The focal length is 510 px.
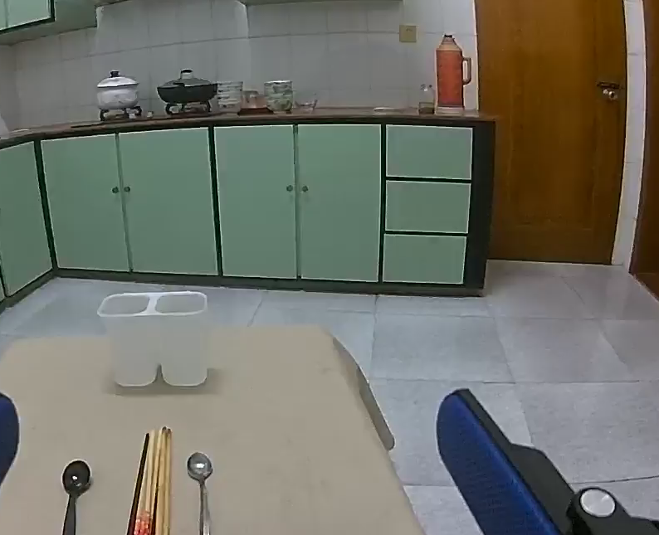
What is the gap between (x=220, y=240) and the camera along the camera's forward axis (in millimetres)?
2269

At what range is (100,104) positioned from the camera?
2.279 meters

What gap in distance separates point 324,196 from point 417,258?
19.11 inches

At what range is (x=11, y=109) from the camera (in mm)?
2576

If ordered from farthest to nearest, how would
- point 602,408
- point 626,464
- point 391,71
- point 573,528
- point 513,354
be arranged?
point 391,71
point 513,354
point 602,408
point 626,464
point 573,528

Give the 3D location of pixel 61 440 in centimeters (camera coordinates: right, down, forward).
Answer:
(-33.3, 22.7, 55.9)

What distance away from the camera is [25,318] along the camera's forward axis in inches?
77.38

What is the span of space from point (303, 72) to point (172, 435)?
2229mm

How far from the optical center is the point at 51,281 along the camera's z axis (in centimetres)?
236.6

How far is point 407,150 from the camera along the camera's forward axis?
2.043 metres

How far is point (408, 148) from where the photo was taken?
2.039m

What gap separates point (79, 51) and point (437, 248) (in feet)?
7.376

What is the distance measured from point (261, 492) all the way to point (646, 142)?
8.629 ft

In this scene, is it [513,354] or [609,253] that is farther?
[609,253]

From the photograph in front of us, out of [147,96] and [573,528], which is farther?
[147,96]

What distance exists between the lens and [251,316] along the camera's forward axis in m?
2.067

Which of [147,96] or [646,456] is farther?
[147,96]

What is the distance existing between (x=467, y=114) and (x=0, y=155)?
207.7 cm

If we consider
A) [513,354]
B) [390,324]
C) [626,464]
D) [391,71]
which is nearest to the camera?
[626,464]

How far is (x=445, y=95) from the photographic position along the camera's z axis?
6.978 feet

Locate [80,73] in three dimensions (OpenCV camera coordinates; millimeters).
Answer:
(-1405, -1144, 2555)

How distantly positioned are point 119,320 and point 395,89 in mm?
2146

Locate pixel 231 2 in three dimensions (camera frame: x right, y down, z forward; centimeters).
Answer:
(-45.8, -138.5, 236.9)
